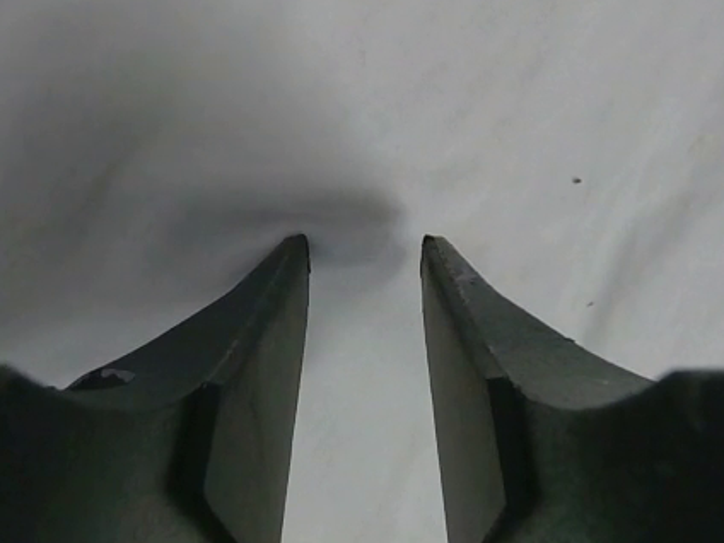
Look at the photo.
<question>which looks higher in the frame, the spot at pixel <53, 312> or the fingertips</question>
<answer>the fingertips</answer>
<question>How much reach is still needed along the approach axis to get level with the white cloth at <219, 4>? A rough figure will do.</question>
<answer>20 millimeters</answer>
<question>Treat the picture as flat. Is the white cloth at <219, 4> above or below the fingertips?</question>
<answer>above</answer>
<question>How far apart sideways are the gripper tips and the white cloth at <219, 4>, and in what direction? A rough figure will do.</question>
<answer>left 26 millimeters</answer>
